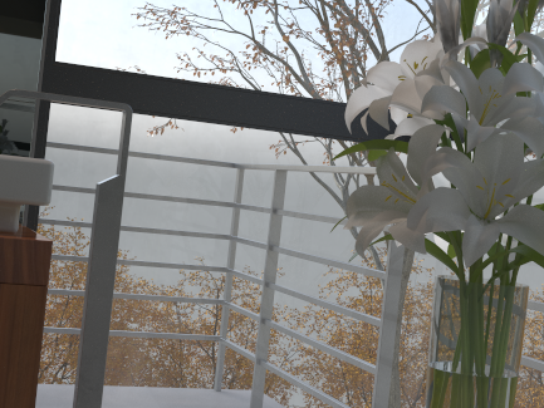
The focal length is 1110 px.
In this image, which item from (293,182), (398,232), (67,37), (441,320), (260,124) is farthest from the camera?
(293,182)

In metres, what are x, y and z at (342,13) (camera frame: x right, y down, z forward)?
(1.24, -3.36, 19.55)

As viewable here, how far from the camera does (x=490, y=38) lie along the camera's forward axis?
1585 millimetres

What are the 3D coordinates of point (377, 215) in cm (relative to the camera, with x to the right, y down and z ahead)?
(15, 2, 156)

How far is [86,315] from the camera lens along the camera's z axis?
2.31 metres

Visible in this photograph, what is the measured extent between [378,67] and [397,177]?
17cm

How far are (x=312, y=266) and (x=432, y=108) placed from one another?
3.93 meters

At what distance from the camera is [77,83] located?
2.58m

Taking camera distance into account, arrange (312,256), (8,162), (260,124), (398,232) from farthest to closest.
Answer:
(312,256)
(260,124)
(8,162)
(398,232)

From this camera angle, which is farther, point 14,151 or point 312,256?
point 312,256

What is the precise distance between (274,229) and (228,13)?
359 centimetres

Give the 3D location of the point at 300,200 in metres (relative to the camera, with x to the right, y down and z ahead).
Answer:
(0.14, -0.02, 5.36)

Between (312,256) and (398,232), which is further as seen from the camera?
(312,256)

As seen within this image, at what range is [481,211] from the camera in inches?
61.1

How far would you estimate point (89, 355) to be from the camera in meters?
2.32

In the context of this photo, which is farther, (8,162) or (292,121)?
(292,121)

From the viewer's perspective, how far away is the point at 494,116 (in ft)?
5.02

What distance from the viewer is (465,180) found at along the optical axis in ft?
5.00

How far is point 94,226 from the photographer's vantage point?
231 centimetres

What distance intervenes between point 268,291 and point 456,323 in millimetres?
6890

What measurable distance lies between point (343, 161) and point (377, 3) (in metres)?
0.84

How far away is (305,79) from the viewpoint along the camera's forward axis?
25.1m

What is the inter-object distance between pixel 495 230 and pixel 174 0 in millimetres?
3840
